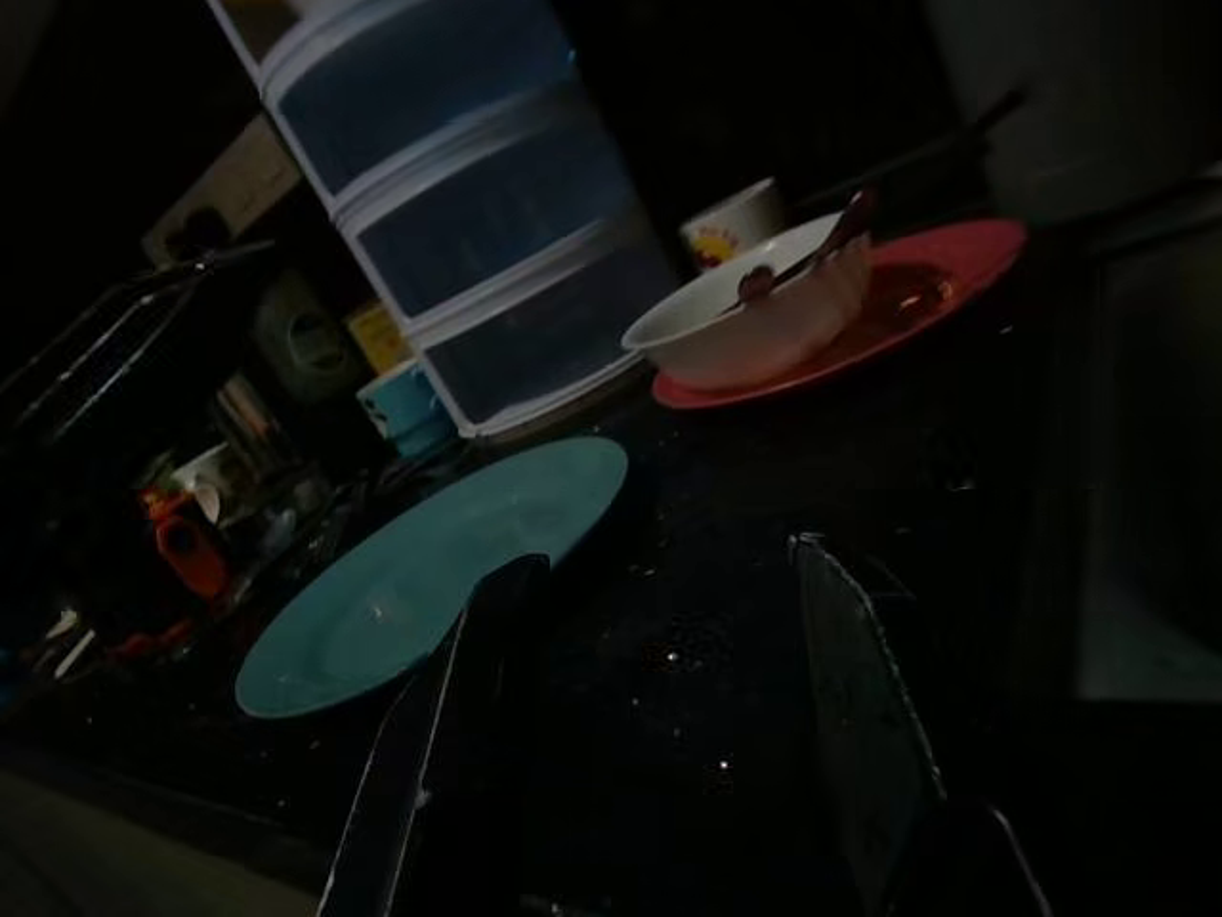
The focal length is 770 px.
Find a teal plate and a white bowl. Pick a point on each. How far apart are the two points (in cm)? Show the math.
Teal plate: at (388, 600), depth: about 39.7 cm
White bowl: at (707, 348), depth: about 39.1 cm
Gap across the image: about 20.9 cm
Depth gap = 39.7 - 39.1 = 0.6 cm
Straight-line distance = sqrt(gap across the image^2 + depth gap^2) = sqrt(20.9^2 + 0.6^2) = 20.9 cm
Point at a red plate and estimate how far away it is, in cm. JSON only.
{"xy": [927, 276], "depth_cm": 40.4}
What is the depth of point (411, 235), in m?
0.58
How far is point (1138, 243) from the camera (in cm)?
40.4
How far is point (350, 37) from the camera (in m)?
0.53
